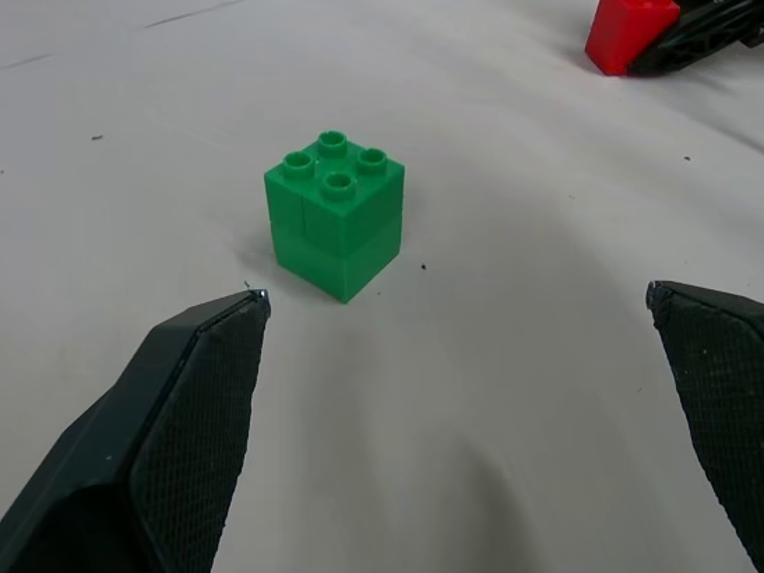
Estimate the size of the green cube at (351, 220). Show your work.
True size ≈ 5.2 cm
Edge pixels: (268, 170), (399, 249)
Size in pixels = √((399 − 268)² + (249 − 170)²) = 153 px
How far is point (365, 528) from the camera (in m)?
0.132
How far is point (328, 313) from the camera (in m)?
0.180
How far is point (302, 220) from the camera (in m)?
0.166
